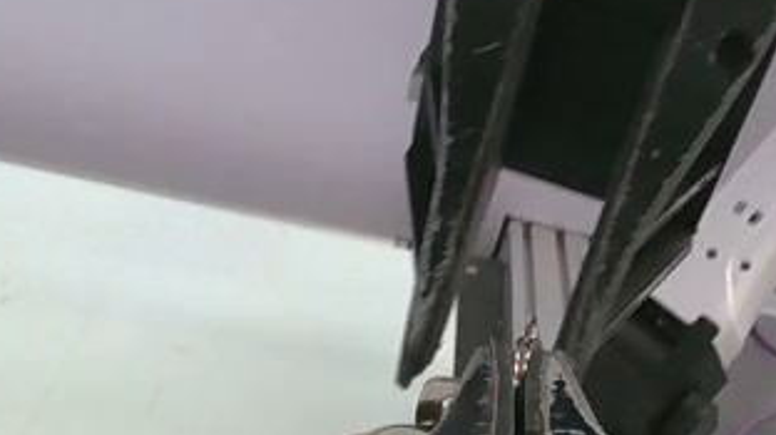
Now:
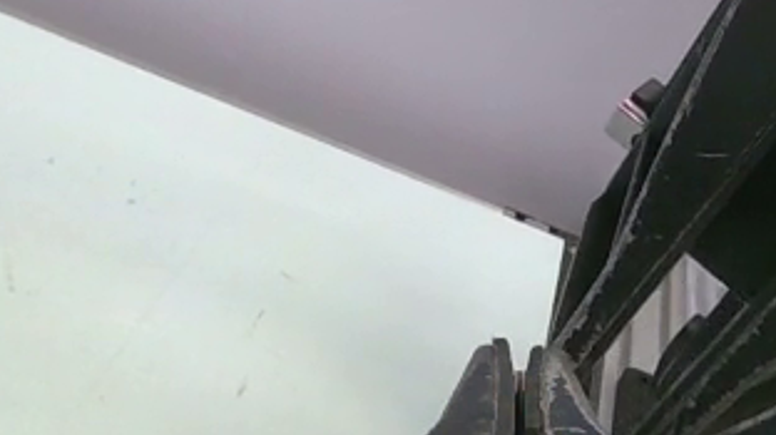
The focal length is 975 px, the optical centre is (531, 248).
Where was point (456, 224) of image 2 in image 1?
[347, 265]
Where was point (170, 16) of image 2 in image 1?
[20, 101]
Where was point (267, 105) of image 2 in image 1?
[137, 175]
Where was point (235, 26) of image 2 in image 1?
[89, 101]
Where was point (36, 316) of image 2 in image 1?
out of view
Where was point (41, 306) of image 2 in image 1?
out of view
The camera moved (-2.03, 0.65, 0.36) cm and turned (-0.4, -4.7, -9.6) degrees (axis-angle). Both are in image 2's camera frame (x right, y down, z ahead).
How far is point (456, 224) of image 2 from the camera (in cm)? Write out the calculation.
In image 1: (347, 265)
Lens distortion: small
With the camera's turn undone = (347, 265) rotated by (0.4, 4.7, 9.6) degrees = (429, 234)
Shift in x = 429 − 456 = -27 px
Pixels from centre = 429 − 531 = -102 px
Depth = (focal length × move right − pixels from centre × move ahead) / shift = (975 × (-2.03) − (-102) × 0.36) / (-27) = (-1979.25 − (-36.72)) / (-27) = -1942.53 / (-27) = 71.9 cm
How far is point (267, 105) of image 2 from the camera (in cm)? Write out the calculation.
In image 1: (137, 175)
Lens distortion: small
With the camera's turn undone = (137, 175) rotated by (0.4, 4.7, 9.6) degrees = (244, 114)
Shift in x = 244 − 267 = -23 px
Pixels from centre = 244 − 531 = -287 px
Depth = (focal length × move right − pixels from centre × move ahead) / shift = (975 × (-2.03) − (-287) × 0.36) / (-23) = (-1979.25 − (-103.32)) / (-23) = -1875.93 / (-23) = 81.6 cm
